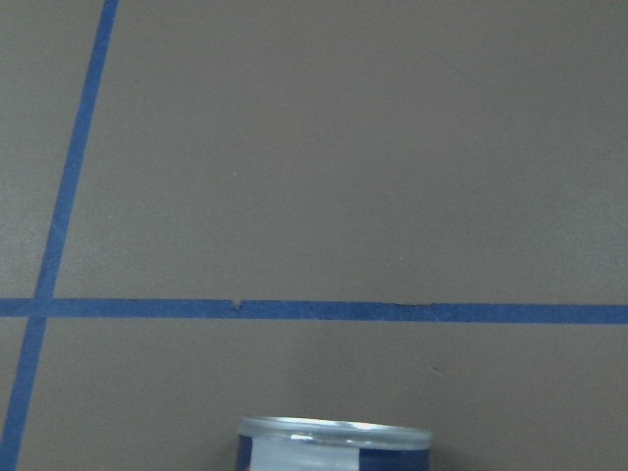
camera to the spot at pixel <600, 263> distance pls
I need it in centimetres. 24.5 centimetres
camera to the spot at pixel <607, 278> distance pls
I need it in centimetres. 24.2 centimetres
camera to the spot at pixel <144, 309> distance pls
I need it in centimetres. 23.9 centimetres
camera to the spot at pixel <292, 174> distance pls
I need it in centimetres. 26.7 centimetres
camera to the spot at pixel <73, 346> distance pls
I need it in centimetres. 23.3 centimetres
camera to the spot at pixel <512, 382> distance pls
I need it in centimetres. 22.4 centimetres
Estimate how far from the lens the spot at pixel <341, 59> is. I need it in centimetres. 29.7 centimetres
